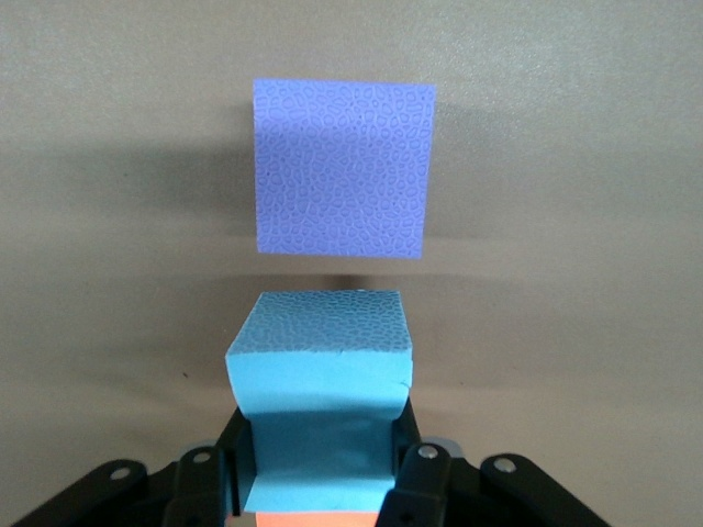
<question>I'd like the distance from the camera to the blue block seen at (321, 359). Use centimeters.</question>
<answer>About 13.0cm from the camera.</answer>
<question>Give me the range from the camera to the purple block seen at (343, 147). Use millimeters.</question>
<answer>It's roughly 143mm from the lens.</answer>
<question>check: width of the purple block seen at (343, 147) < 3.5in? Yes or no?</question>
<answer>yes</answer>
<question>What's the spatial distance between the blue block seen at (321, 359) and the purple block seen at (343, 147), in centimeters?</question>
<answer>approx 7.0cm</answer>
